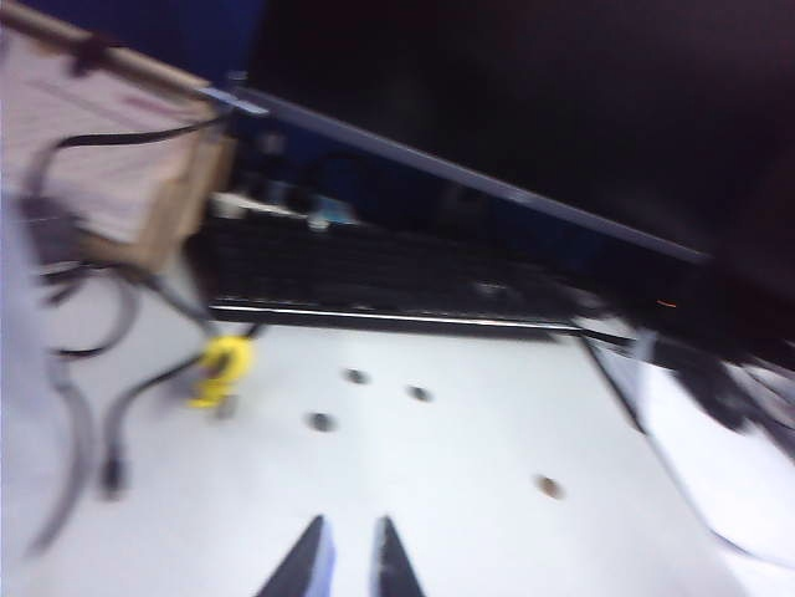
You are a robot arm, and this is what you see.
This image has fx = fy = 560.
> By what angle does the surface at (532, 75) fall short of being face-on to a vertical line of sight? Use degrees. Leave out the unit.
86
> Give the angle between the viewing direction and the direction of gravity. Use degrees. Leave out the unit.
64
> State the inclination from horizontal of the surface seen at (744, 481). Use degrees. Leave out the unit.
1
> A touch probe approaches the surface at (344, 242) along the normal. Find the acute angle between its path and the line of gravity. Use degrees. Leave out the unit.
6
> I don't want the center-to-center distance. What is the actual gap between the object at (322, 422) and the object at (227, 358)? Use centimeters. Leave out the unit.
5.4
